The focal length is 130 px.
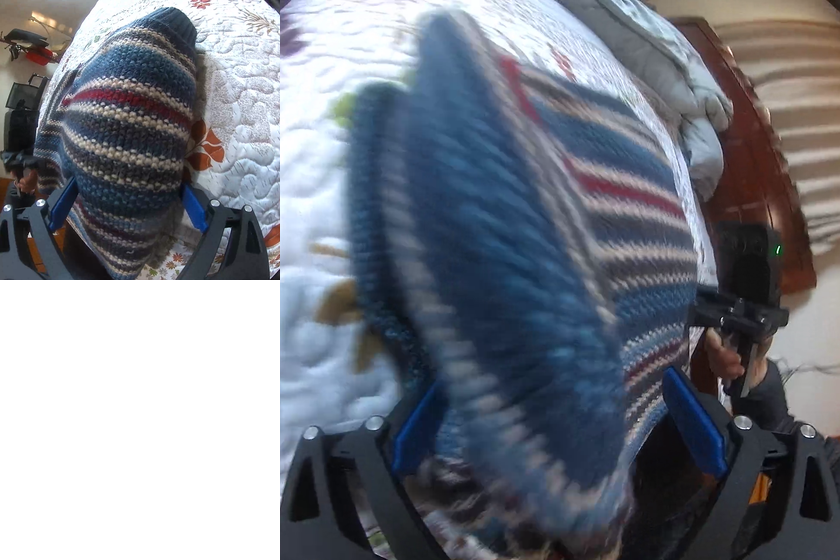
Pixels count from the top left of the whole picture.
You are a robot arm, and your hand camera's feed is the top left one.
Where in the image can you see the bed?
[257,90]

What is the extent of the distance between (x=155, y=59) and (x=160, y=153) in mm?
70

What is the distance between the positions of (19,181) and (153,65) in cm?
32.3

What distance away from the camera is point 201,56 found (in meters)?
0.130

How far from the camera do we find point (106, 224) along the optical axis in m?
0.092

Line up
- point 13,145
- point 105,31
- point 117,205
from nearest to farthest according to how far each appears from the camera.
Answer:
point 117,205, point 13,145, point 105,31

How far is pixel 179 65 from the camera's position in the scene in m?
0.097

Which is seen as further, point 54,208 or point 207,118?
point 207,118

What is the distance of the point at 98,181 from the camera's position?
3.46 inches

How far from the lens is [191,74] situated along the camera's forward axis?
0.354 feet

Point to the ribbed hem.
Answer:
[179, 23]

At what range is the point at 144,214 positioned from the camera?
90mm

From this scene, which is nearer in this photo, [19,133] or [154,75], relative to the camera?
[154,75]

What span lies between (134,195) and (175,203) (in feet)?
0.217

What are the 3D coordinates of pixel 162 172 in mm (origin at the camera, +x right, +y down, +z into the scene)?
(16, 23, 91)

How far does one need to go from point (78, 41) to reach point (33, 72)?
1.658 m

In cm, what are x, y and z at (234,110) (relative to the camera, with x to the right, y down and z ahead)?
(9.3, -2.8, 10.4)

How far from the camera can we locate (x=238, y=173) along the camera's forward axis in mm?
94

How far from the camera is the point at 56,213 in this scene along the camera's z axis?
0.208 feet
